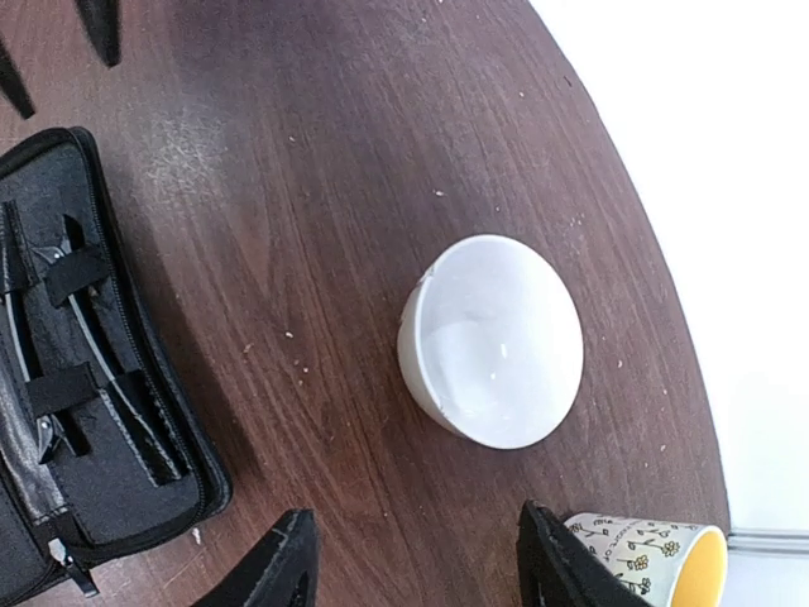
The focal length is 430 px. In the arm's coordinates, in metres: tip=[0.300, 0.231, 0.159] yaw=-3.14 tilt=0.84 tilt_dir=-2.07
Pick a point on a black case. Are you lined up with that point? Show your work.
Black case: pixel (99, 506)
Where the gripper would land if it went straight down: (292, 473)
Error right in the picture ≈ -0.104 m
Error up in the picture ≈ -0.023 m
Picture right, in the arm's axes = (cos(yaw), sin(yaw)) = (cos(-3.14), sin(-3.14)) = (-1.000, -0.002)
Picture up, in the arm's axes = (-sin(yaw), cos(yaw)) = (0.002, -1.000)
Move = error right · picture right + error up · picture up = -0.104 · (-1.000, -0.002) + (-0.023) · (0.002, -1.000) = (0.104, 0.023) m
Target = tip + move = (0.300, 0.231) + (0.104, 0.023) = (0.404, 0.254) m
Length of the move = √(0.104² + 0.023²) = 0.107 m
Lined up (within 0.02 m)? 0.107 ≥ 0.02, so no
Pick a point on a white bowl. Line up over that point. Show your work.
White bowl: pixel (489, 344)
Where the gripper would land if it went straight down: (292, 473)
Error right in the picture ≈ 0.125 m
Error up in the picture ≈ 0.080 m
Picture right, in the arm's axes = (cos(yaw), sin(yaw)) = (cos(-3.14), sin(-3.14)) = (-1.000, -0.002)
Picture up, in the arm's axes = (-sin(yaw), cos(yaw)) = (0.002, -1.000)
Move = error right · picture right + error up · picture up = 0.125 · (-1.000, -0.002) + 0.080 · (0.002, -1.000) = (-0.125, -0.080) m
Target = tip + move = (0.300, 0.231) + (-0.125, -0.080) = (0.175, 0.151) m
Length of the move = √((-0.125)² + (-0.080)²) = 0.148 m
Lined up to begin with (within 0.02 m)? 0.148 ≥ 0.02, so no
